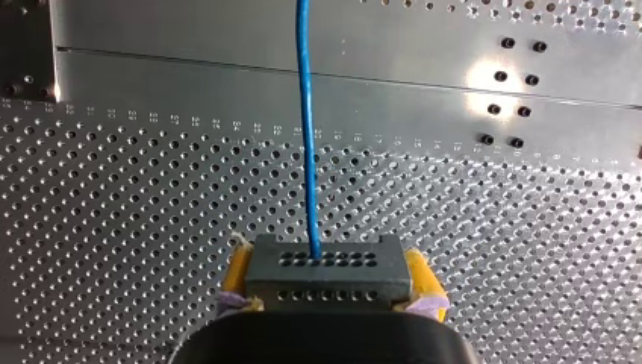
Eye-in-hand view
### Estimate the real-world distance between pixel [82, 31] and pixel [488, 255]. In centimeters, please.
45.7

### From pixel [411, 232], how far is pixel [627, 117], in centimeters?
23.7

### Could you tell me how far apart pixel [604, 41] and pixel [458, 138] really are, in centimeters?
15.7

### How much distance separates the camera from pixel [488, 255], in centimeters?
49.0

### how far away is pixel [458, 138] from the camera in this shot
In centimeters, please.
45.1

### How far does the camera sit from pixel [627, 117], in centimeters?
44.5

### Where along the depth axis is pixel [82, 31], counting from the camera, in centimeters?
41.8

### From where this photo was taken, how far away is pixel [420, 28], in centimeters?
41.9

